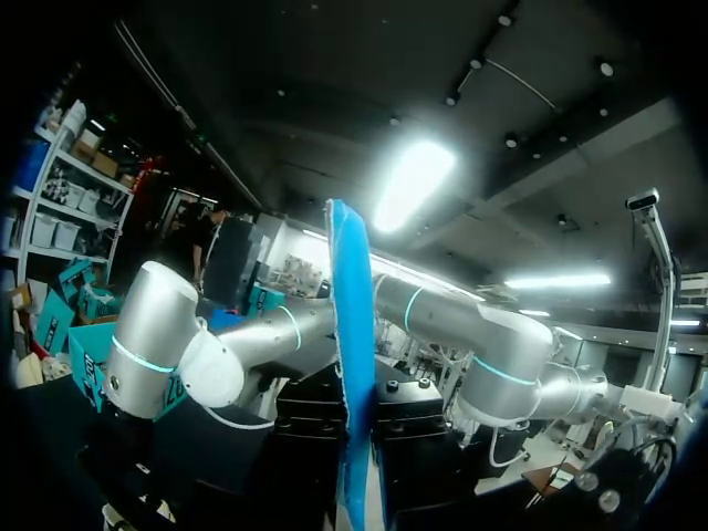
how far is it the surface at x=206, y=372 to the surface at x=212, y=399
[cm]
About 4.6 centimetres.

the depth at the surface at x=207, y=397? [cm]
About 24.1 centimetres.

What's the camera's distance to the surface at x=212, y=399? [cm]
About 24.6 centimetres.

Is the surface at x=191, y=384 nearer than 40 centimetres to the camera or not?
Yes.

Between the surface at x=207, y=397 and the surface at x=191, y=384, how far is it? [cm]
About 2.9 centimetres.

